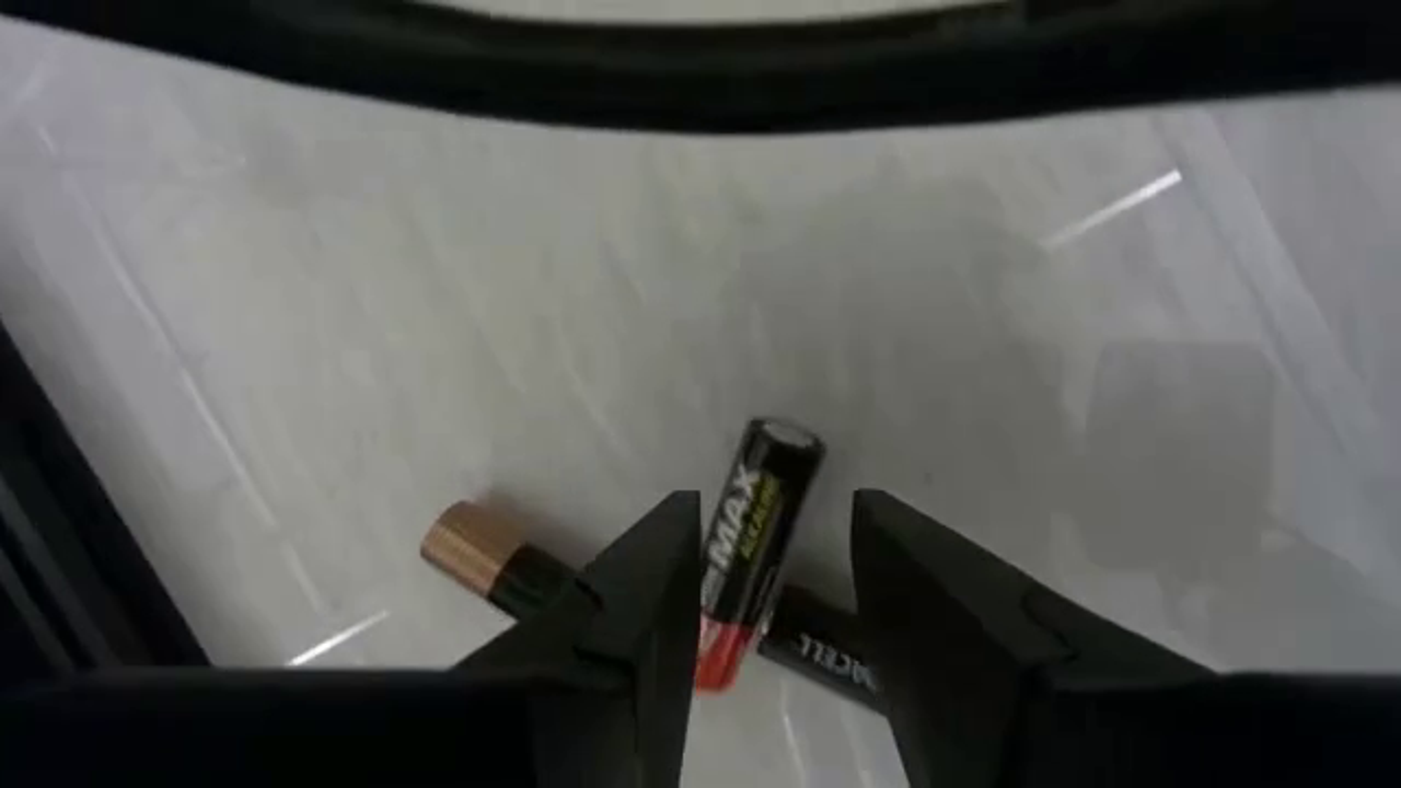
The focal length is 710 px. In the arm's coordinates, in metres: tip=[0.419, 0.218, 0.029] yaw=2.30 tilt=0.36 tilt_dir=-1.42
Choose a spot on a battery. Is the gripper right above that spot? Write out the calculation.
Battery: pixel (780, 452)
Spot straight below the gripper: (775, 517)
Error right in the picture: about 0.001 m
Error up in the picture: about 0.011 m
Picture right, in the arm's axes = (cos(yaw), sin(yaw)) = (cos(2.30), sin(2.30)) = (-0.666, 0.746)
Picture up, in the arm's axes = (-sin(yaw), cos(yaw)) = (-0.746, -0.666)
Move = error right * picture right + error up * picture up = 0.001 * (-0.666, 0.746) + 0.011 * (-0.746, -0.666) = (-0.009, -0.007) m
New position = tip + move = (0.419, 0.218) + (-0.009, -0.007) = (0.410, 0.211) m
Length of the move = sqrt((-0.009)^2 + (-0.007)^2) = 0.011 m
Lined up (within 0.02 m)? 0.011 < 0.02, so yes
